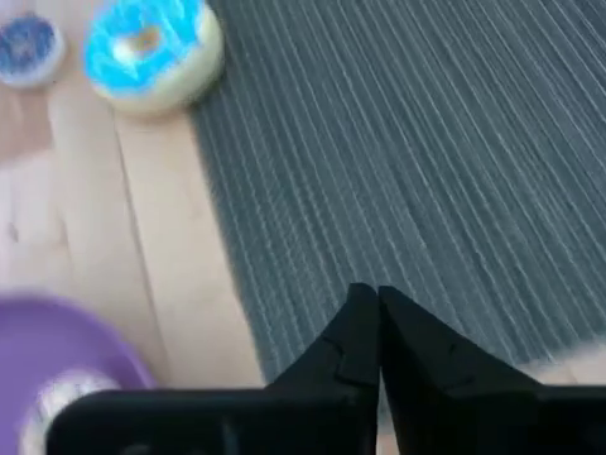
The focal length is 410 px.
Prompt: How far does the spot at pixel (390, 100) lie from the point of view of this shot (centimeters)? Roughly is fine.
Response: 22 cm

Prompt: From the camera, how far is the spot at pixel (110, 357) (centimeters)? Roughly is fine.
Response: 20 cm

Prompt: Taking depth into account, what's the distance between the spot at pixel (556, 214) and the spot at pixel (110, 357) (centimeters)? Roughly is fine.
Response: 22 cm

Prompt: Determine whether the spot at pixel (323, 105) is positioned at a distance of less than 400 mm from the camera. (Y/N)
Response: Y

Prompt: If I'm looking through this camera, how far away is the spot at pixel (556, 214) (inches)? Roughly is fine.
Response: 7 in

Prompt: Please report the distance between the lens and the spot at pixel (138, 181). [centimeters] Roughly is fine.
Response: 24 cm

